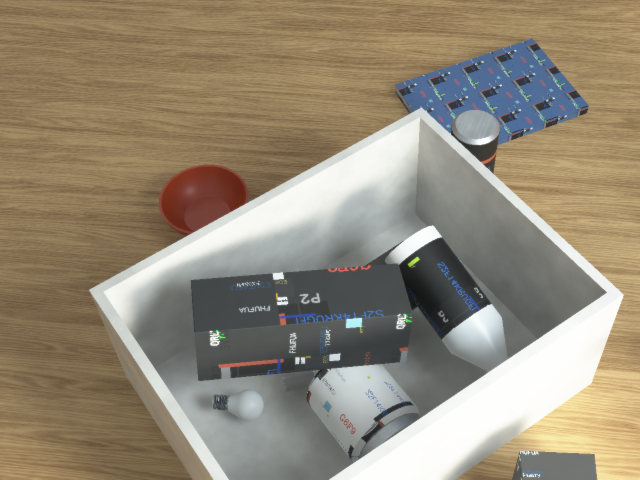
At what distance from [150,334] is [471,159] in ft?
1.247

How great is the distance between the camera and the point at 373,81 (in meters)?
1.311

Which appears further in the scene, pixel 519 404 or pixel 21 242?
pixel 21 242

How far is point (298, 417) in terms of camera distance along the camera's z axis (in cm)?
101.3

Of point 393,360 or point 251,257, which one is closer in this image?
point 393,360

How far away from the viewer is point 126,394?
1043 mm

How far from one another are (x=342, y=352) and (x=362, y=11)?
642mm

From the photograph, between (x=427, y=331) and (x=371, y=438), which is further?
(x=427, y=331)

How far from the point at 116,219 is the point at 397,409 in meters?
0.459

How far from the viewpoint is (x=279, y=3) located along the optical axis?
1418 mm

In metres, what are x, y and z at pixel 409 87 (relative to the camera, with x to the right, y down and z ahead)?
(0.119, -0.202, 1.281)

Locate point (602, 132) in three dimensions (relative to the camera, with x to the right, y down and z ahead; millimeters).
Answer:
(361, -137, 1235)

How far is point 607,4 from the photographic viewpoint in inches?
54.39

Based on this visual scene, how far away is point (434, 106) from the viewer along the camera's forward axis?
4.128 feet

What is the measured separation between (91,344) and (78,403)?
7.3 cm

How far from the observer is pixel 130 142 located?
1.265m

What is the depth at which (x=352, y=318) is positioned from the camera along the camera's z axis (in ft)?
2.956
